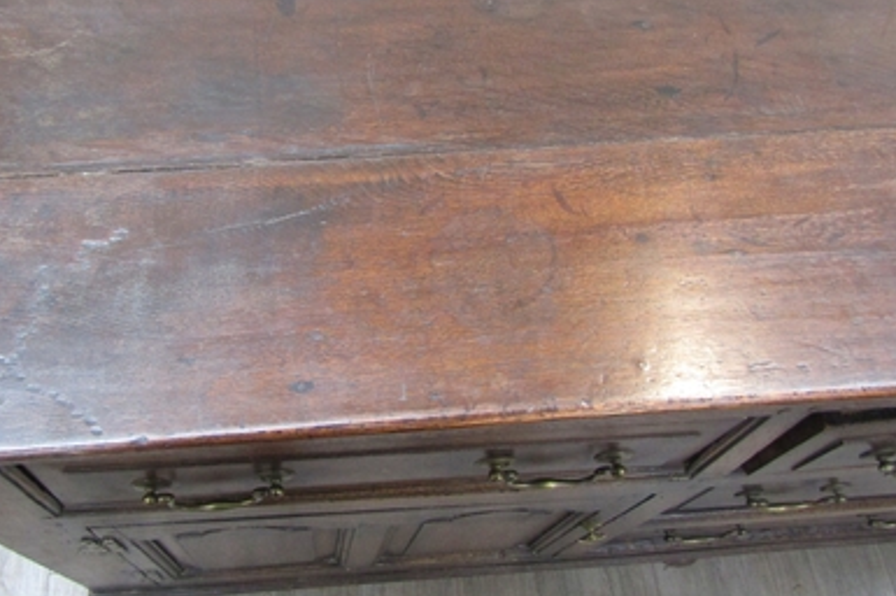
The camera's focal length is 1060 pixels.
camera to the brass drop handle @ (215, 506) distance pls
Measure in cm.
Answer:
88.6cm
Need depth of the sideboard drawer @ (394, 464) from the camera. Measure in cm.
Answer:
85.1cm
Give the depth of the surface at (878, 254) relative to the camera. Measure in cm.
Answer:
82.3cm
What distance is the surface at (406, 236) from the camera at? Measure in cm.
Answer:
82.0cm
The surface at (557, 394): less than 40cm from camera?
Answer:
no
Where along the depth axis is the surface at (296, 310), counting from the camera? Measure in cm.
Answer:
78.8cm
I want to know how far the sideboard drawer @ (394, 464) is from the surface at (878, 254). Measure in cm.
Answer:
41.2cm
